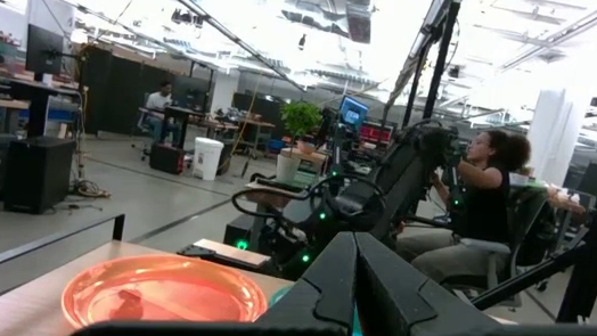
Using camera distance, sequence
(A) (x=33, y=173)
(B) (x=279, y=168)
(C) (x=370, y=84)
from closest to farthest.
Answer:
(B) (x=279, y=168) → (A) (x=33, y=173) → (C) (x=370, y=84)

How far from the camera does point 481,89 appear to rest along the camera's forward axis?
4.758m

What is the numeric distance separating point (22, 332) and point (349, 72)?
16.995ft

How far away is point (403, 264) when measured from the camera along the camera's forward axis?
0.255 feet

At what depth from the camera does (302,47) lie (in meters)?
5.040

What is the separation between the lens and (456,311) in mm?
58

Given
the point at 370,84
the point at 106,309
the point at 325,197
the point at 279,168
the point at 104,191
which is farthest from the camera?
the point at 370,84

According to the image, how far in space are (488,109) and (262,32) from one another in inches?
127.65

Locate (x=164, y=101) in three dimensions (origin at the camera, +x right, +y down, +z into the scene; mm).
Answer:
(-2004, -990, 5747)

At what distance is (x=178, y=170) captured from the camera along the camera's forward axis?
553.0cm

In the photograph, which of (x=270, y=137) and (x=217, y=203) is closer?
(x=217, y=203)

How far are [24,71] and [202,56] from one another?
2.256 m

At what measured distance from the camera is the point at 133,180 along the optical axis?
15.376ft

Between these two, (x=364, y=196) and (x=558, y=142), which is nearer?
(x=364, y=196)

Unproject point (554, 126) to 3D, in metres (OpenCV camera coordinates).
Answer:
(2.987, -0.482, 4.101)

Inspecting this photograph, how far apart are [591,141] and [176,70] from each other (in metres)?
5.784

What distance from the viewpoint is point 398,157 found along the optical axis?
68.2 cm

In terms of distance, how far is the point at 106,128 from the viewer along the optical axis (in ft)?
18.955

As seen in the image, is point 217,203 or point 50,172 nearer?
point 50,172

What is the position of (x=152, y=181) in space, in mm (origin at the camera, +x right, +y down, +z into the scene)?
(-1852, 179, 4816)

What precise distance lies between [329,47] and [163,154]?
2.853 metres

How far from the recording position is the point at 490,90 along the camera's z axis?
472.3 cm

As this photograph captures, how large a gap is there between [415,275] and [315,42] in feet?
17.578
